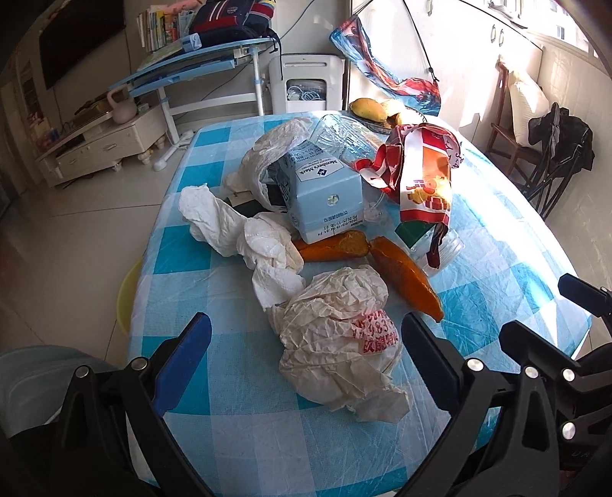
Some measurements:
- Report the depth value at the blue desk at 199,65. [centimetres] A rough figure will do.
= 70
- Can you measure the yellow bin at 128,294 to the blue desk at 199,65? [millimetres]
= 935
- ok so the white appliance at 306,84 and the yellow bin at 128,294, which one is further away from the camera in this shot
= white appliance
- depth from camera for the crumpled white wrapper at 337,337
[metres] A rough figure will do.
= 0.11
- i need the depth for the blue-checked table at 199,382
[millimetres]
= 124
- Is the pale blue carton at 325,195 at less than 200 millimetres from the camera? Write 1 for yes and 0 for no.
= 1
